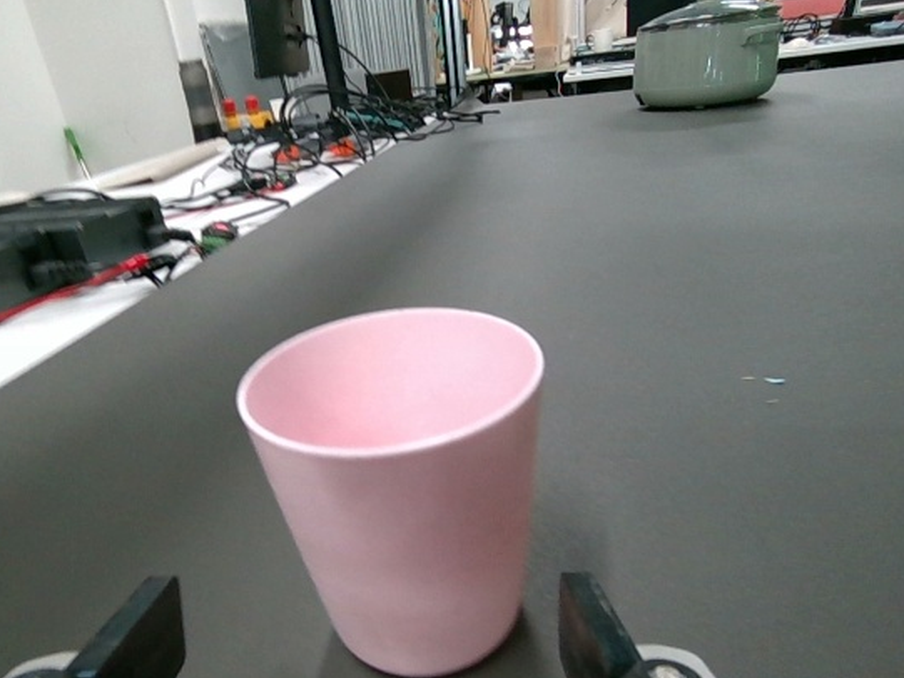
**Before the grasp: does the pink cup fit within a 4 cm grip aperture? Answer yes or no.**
no

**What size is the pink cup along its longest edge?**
9.9 cm

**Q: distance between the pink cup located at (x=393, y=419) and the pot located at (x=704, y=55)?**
114.5 cm

